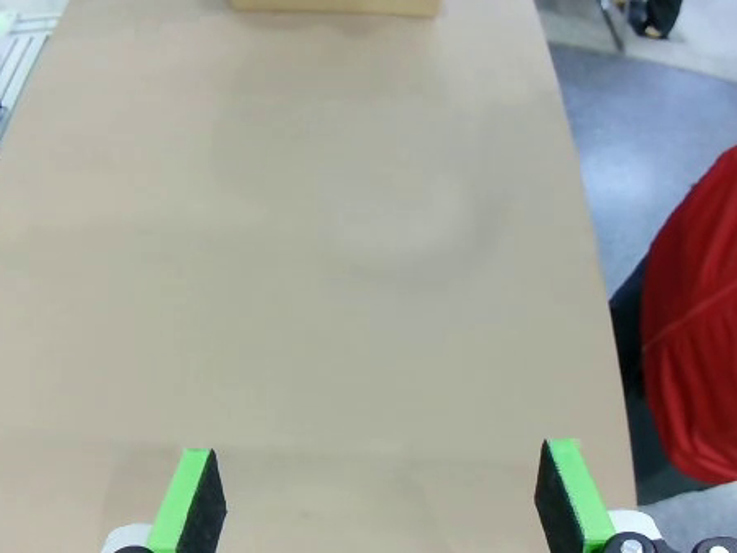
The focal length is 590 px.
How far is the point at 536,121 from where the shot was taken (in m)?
0.599

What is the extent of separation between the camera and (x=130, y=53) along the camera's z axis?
0.602 metres

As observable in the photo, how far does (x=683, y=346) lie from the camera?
56.2 cm

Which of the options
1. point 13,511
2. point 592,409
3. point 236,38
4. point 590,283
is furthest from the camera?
point 236,38

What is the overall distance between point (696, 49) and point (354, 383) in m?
2.445

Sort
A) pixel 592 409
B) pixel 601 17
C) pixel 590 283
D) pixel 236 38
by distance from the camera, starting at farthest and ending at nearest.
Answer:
1. pixel 601 17
2. pixel 236 38
3. pixel 590 283
4. pixel 592 409

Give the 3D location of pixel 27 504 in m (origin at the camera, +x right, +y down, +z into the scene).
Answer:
(-0.261, 0.173, 0.380)

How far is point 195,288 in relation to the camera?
477 millimetres

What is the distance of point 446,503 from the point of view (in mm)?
414

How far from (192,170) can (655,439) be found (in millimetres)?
595

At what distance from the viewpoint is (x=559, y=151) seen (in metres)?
0.582

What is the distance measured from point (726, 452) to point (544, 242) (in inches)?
12.11

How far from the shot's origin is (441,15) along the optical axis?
67.0 centimetres

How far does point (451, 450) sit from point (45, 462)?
314mm

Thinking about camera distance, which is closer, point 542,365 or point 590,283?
point 542,365

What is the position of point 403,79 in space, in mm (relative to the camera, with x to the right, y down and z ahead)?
(37, -209, 609)

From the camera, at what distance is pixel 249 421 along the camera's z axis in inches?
16.94

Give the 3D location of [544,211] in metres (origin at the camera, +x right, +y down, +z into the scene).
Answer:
(0.166, -0.061, 0.545)

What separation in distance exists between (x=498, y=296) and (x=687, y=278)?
22.9 centimetres

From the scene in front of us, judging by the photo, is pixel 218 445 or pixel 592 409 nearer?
pixel 218 445

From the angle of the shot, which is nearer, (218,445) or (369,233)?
(218,445)

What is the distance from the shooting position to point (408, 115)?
0.586m

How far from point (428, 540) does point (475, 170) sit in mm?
338
